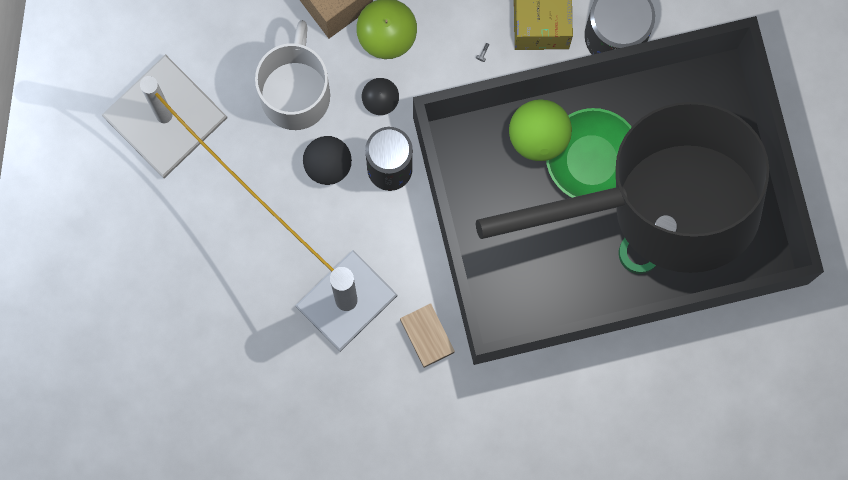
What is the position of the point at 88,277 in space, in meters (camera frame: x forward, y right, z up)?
(3.065, -0.389, -0.044)

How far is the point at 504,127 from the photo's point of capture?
308.9cm

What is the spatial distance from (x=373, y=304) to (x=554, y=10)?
1.303 ft

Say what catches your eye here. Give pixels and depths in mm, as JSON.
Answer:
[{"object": "pot", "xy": [675, 180], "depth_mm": 3029}, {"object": "mug", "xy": [293, 84], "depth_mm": 3094}]

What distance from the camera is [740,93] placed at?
3.096 metres

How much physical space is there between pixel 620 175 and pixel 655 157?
7.5 cm

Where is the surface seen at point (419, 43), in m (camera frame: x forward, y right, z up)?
(3.105, -0.005, 0.231)

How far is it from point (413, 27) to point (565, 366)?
16.92 inches

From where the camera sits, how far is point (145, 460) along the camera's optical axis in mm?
3037

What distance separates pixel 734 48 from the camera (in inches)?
121.96

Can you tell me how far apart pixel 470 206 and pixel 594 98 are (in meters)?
0.194

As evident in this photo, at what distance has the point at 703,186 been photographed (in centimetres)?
302.3

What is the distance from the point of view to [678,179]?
3029mm

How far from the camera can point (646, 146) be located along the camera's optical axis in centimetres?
302.1

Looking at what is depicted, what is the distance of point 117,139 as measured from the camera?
121.57 inches
